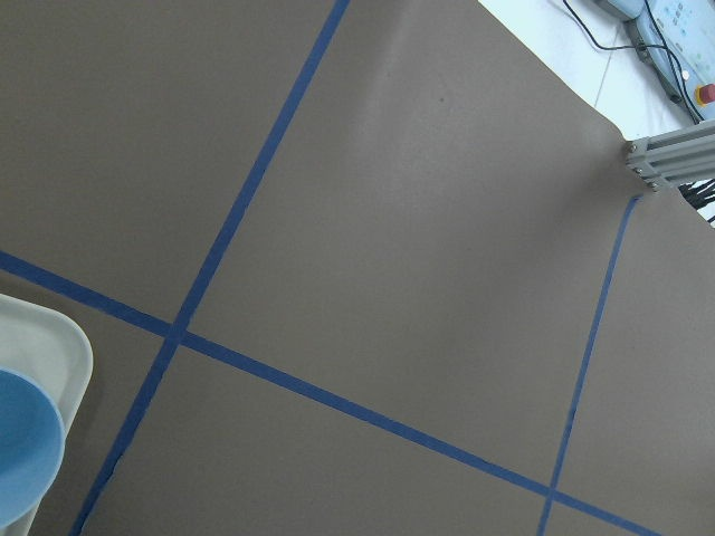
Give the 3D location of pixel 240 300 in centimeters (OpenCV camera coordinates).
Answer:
(-8.5, 2.2, 37.5)

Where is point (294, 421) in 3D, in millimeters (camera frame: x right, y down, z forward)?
(-48, 113, 391)

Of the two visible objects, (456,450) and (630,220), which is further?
(630,220)

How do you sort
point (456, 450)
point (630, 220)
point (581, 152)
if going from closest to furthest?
point (456, 450) → point (581, 152) → point (630, 220)

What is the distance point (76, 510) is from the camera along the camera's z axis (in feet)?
1.047

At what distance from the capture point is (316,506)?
39.7cm

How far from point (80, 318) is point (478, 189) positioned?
0.349m

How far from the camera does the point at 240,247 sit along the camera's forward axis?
1.238 ft

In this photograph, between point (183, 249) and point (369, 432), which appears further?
point (369, 432)

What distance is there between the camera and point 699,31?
2.753 feet

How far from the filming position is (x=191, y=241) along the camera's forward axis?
14.20 inches

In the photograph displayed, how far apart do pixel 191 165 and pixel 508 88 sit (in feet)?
1.067

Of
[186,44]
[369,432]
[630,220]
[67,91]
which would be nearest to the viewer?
[67,91]

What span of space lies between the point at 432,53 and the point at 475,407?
32.6 cm

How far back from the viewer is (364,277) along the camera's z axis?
1.400ft

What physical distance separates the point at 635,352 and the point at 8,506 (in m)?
0.599

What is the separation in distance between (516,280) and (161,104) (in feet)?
1.152

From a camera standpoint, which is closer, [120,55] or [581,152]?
[120,55]

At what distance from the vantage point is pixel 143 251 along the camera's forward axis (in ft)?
1.132

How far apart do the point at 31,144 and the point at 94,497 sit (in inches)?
8.75

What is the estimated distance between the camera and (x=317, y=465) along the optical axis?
0.399m

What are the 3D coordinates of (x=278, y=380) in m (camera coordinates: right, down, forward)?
(-0.059, 0.081, 0.387)

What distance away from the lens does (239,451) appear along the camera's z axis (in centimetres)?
37.0
